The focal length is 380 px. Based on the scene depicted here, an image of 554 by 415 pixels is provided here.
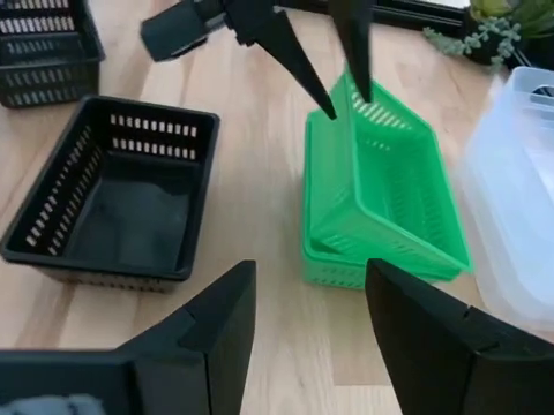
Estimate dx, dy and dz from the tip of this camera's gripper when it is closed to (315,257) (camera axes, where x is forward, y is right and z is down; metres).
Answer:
(0.136, 0.015, 0.013)

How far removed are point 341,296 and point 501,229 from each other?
0.14 m

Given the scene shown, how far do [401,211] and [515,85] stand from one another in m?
0.14

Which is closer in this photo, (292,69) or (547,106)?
(292,69)

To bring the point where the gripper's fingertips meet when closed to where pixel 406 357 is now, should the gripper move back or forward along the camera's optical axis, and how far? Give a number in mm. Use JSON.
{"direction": "back", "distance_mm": 28}

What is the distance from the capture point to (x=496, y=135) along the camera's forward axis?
1.047 ft

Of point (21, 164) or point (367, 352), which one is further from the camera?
point (21, 164)

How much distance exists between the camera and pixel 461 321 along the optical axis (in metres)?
0.07

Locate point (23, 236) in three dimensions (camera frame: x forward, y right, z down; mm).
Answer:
(228, -155, 18)

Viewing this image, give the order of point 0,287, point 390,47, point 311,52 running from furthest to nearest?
point 390,47, point 311,52, point 0,287

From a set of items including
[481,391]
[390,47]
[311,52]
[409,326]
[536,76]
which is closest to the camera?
[481,391]

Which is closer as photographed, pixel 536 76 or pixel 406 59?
pixel 536 76

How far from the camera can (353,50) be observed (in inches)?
8.52

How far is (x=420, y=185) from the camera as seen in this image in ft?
1.06

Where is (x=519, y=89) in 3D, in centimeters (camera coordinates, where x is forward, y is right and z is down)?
(32.6, 21.1, -10.3)

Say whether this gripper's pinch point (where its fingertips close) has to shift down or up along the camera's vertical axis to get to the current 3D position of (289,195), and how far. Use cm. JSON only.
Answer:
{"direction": "up", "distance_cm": 3.0}

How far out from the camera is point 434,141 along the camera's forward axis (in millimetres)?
327

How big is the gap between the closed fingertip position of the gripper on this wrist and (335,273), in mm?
159

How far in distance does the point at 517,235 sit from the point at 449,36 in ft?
1.44

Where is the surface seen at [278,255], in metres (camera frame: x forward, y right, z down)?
(0.310, 0.001, 0.039)

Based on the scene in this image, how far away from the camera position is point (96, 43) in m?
0.35

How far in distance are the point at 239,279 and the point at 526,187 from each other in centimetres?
27.4

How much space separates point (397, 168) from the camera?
357mm

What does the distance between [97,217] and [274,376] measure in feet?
0.60

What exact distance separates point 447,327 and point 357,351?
0.733 feet

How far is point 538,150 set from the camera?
37.6 cm

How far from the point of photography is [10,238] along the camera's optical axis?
0.713 feet
